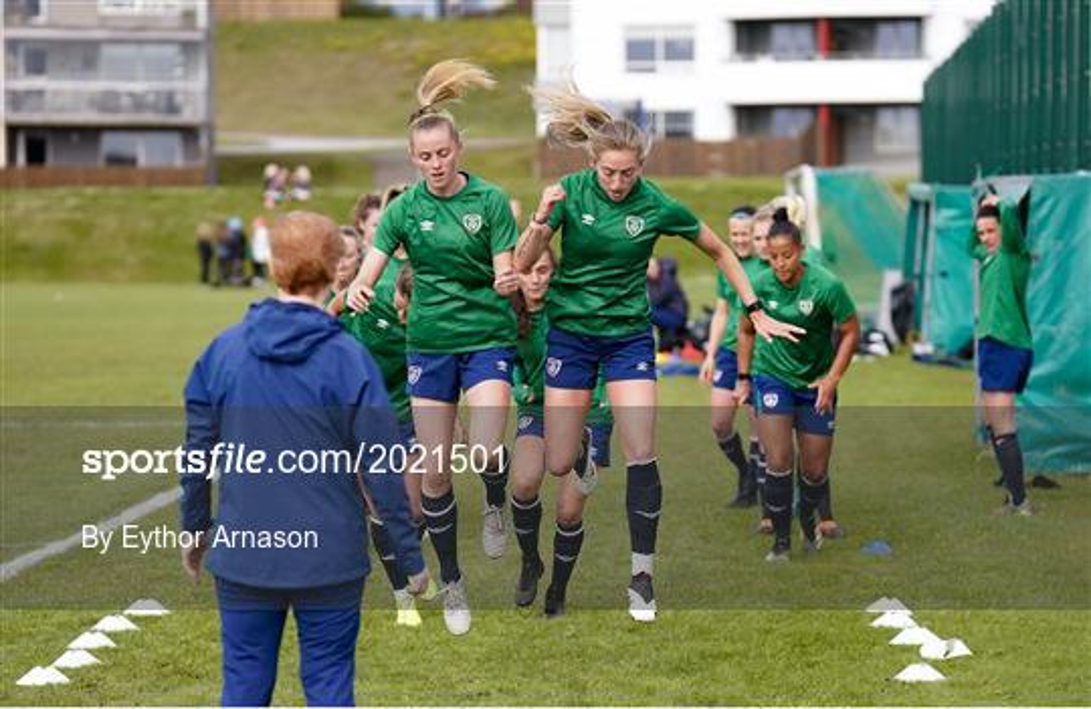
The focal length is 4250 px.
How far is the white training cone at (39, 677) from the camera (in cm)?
1764.1
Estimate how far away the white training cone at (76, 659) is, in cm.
1835.9
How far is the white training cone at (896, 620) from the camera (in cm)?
2003.1
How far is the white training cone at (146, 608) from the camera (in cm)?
2082.8
